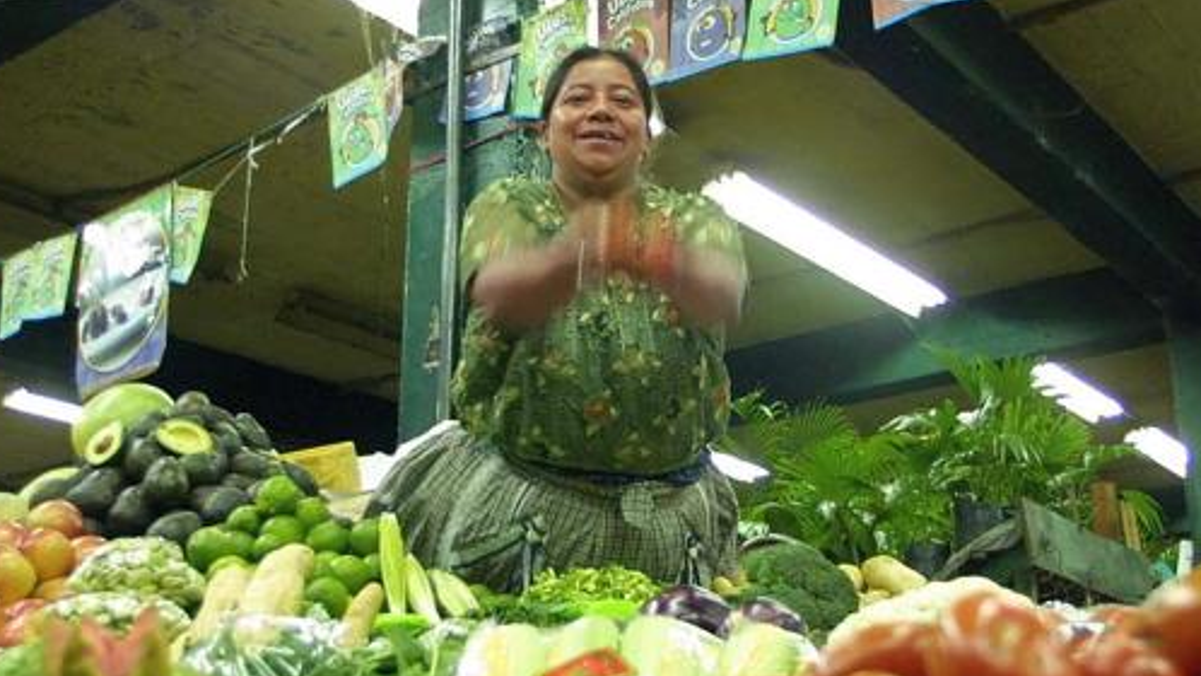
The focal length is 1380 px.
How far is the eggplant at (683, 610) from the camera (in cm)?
307.4
